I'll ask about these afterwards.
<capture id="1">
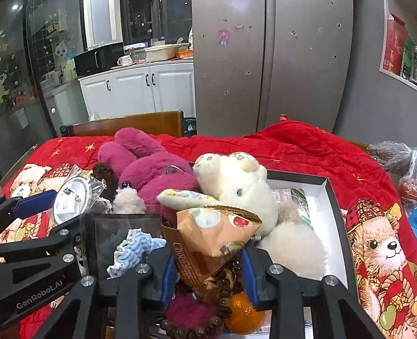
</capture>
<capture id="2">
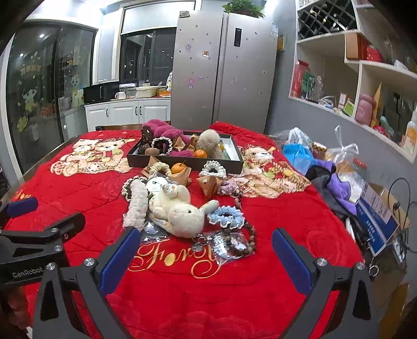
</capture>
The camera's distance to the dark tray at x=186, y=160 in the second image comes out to 15.7 inches.
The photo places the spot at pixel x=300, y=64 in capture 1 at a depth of 32.6 inches.
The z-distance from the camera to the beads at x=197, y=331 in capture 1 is 3.7 inches.
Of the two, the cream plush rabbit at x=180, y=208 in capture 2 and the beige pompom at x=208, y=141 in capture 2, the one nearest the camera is the cream plush rabbit.
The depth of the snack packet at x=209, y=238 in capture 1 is 3.5 inches.
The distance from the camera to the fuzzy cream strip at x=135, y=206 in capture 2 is 9.5 inches.
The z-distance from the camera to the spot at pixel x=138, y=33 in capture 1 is 61.6 inches.
